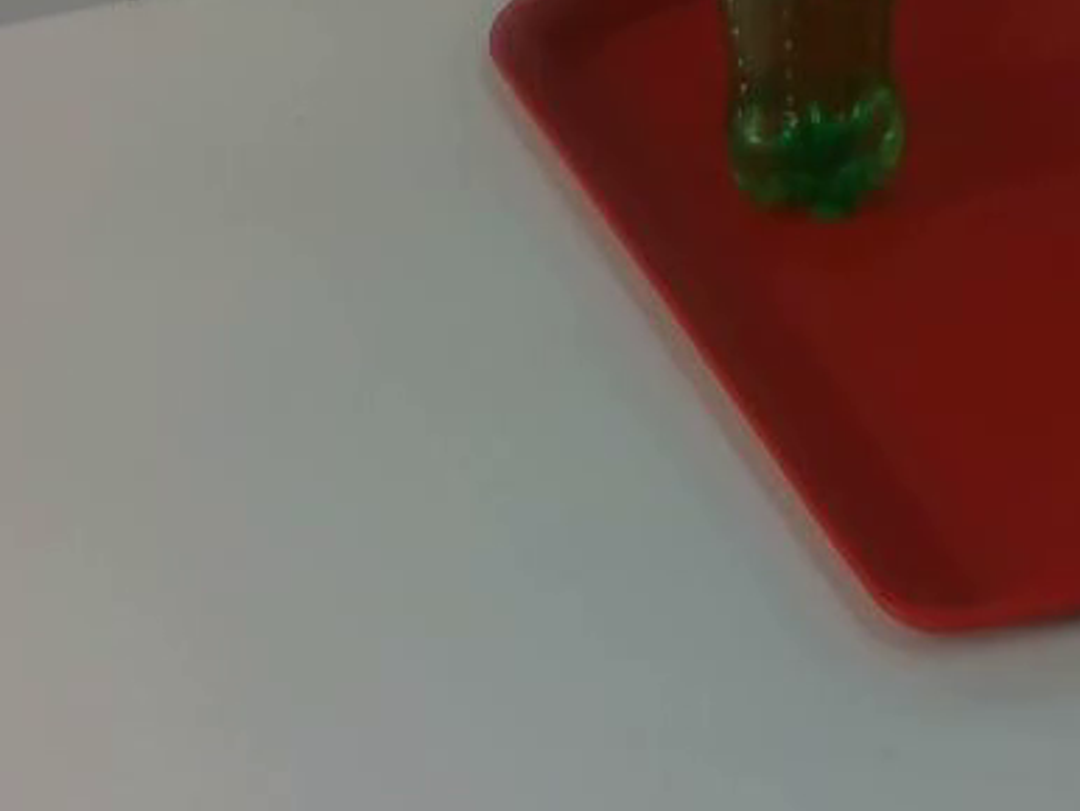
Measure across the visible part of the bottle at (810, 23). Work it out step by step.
Real size ≈ 5.3 cm
Opposite edges: (726, 23), (891, 23)
Apparent size = 891 - 726 = 165 px
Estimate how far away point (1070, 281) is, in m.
0.56
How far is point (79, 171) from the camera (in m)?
0.63
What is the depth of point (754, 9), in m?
0.53
